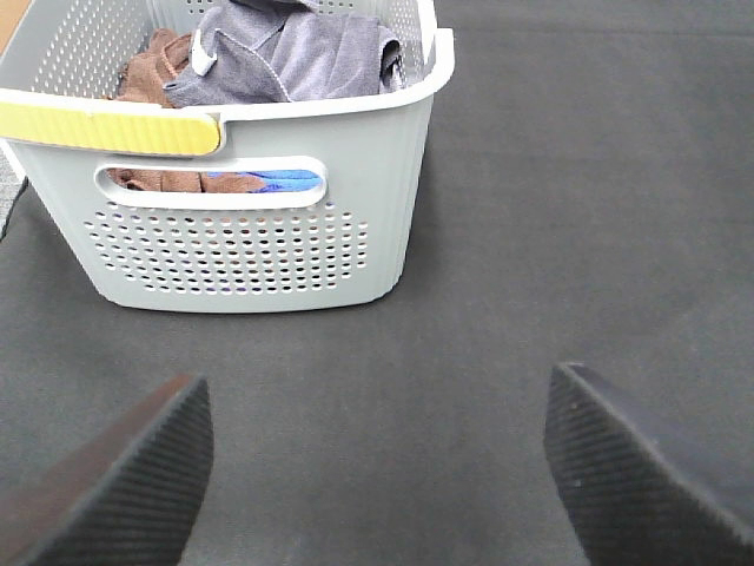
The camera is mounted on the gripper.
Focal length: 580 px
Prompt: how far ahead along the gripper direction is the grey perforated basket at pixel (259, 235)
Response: The forward offset of the grey perforated basket at pixel (259, 235) from the gripper's fingertips along the gripper's axis is 24.3 cm.

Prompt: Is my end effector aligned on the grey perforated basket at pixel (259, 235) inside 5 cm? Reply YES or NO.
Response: NO

